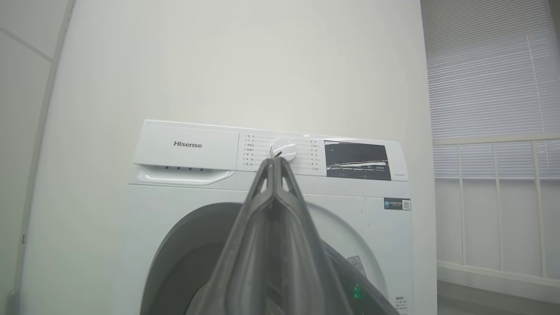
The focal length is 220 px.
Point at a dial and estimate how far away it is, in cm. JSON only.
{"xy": [283, 149], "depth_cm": 46.4}
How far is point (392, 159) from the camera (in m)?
0.52
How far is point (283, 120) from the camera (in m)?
1.02
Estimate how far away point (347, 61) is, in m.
1.14
